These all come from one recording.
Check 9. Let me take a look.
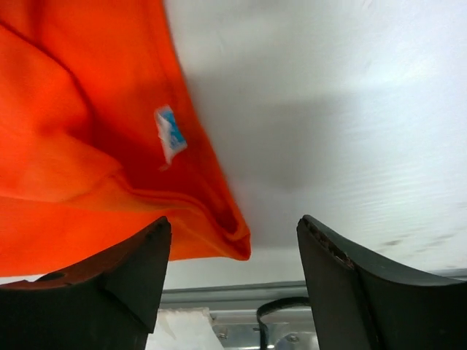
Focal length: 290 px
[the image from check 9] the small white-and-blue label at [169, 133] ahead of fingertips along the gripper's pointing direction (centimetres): 3
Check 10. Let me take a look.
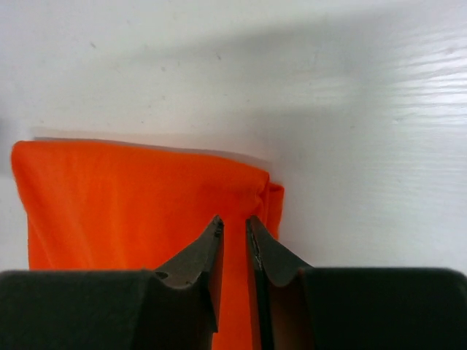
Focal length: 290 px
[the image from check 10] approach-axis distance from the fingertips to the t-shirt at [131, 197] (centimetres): 5
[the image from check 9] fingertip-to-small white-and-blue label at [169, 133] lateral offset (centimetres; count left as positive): +3
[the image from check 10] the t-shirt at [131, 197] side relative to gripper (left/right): left
